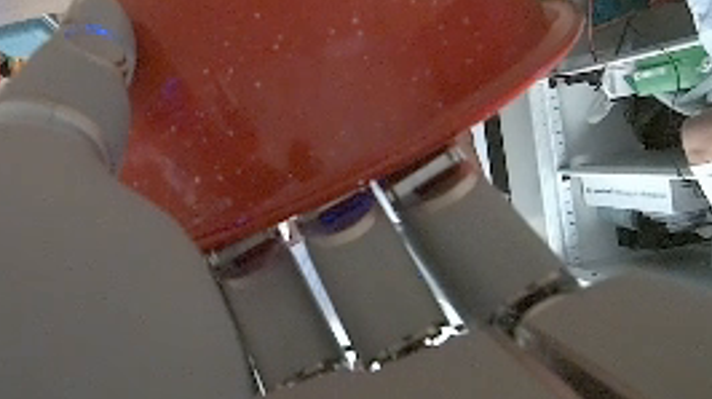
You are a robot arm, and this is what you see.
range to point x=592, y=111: 233 centimeters
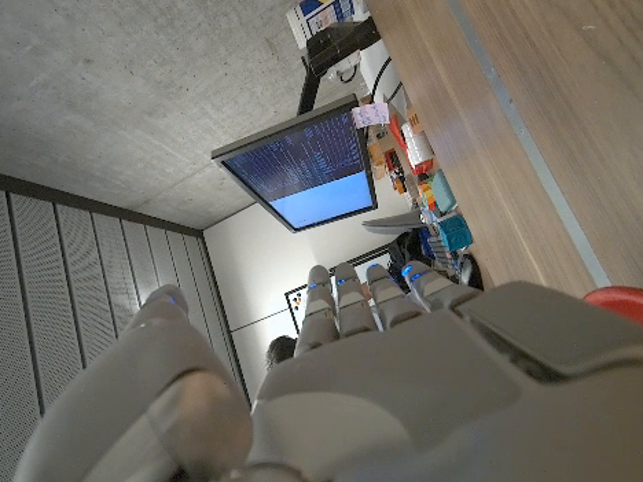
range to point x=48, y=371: 115 centimeters
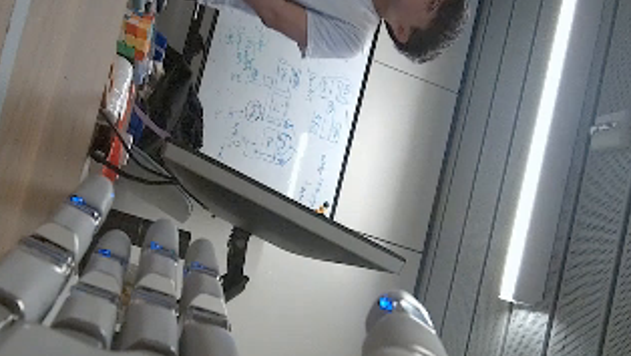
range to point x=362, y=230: 247 centimeters
